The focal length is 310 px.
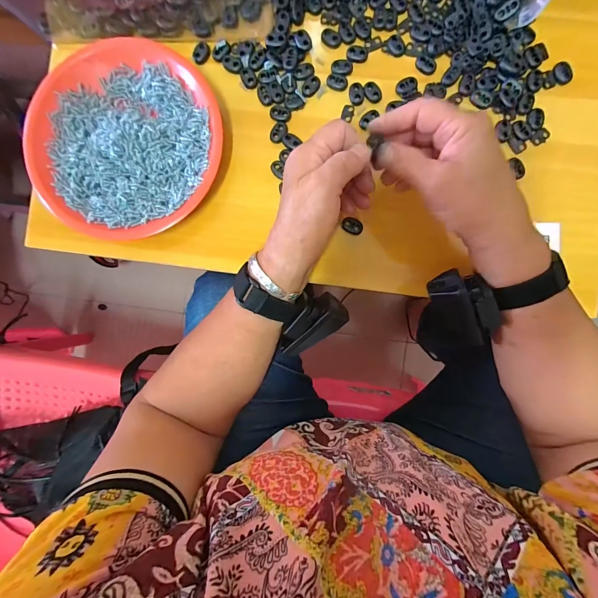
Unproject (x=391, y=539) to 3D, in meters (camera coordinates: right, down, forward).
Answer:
(0.057, 0.149, 0.189)

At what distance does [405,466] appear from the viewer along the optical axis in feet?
0.758

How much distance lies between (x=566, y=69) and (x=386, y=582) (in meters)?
0.461

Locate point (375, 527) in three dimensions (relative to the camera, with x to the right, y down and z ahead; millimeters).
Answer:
(48, 144, 194)

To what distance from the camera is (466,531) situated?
188mm

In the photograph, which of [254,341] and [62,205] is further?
[62,205]

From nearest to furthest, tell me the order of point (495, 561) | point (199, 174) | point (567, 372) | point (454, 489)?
point (495, 561)
point (454, 489)
point (567, 372)
point (199, 174)

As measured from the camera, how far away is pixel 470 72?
0.307 meters

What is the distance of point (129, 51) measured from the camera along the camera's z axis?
303 mm

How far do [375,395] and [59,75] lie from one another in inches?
23.19

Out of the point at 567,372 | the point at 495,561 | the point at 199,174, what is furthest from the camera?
the point at 199,174

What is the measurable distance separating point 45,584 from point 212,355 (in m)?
0.159

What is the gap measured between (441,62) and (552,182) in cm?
16.6

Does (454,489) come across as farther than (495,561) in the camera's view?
Yes

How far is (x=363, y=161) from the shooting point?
233mm

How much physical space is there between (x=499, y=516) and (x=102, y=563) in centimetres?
23.6

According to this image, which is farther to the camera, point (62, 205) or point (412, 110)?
point (62, 205)

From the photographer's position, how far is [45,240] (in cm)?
32.6

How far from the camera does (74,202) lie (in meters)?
0.307

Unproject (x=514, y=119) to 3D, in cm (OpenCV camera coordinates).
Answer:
(21.6, -18.0, 30.7)

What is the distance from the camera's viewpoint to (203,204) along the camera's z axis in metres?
0.319

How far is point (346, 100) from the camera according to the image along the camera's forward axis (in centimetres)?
31.7

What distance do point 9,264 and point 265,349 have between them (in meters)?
1.103
